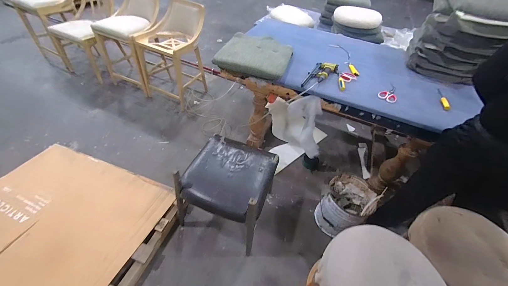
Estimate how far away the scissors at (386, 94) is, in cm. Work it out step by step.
Edge pixels: (378, 98), (395, 87)
Real size across the line of sight ≈ 12.6 cm
Size in the image = √((395 − 378)² + (98 − 87)²) = 20 px
Focal length ≈ 220 px
Depth = focal length × real size ÷ size in the image = 220 × 12.6 ÷ 20 = 138.6 cm
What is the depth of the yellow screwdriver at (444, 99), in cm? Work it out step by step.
Edge pixels: (438, 88), (448, 110)
Real size across the line of sight ≈ 15.1 cm
Size in the image = √((448 − 438)² + (110 − 88)²) = 24 px
Depth = focal length × real size ÷ size in the image = 220 × 15.1 ÷ 24 = 138.4 cm
